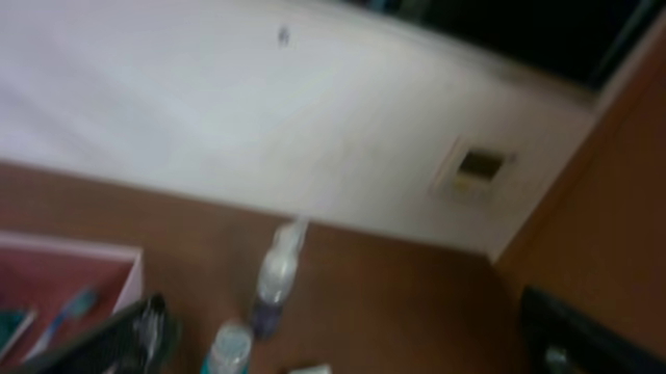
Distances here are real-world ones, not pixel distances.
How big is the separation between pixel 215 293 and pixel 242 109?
294 mm

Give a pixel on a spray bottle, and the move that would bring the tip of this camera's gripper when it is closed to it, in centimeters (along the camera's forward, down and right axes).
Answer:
[278, 269], offset (30.6, 6.5, -6.1)

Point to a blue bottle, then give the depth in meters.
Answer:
[230, 348], 0.265 meters

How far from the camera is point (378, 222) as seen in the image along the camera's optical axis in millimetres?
713

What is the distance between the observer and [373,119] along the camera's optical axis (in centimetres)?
57.3

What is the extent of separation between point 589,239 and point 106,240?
786 millimetres

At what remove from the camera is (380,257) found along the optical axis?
0.66 m

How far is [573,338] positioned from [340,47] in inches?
19.54

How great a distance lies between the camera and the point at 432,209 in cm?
69.4

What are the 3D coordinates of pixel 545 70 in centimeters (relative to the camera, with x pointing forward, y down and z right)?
(60.1, -20.8, 38.8)

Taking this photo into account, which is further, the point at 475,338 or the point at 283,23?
the point at 475,338

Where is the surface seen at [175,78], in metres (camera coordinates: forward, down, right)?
(0.529, -0.170, -0.244)

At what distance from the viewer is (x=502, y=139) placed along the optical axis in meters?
0.60

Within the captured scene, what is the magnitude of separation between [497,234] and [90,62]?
827mm

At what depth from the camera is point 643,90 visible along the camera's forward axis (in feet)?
1.76

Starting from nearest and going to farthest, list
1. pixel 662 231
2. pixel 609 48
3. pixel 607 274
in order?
pixel 662 231, pixel 607 274, pixel 609 48

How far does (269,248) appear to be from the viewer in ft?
1.94

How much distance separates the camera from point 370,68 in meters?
0.52

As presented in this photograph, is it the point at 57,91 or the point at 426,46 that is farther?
the point at 57,91
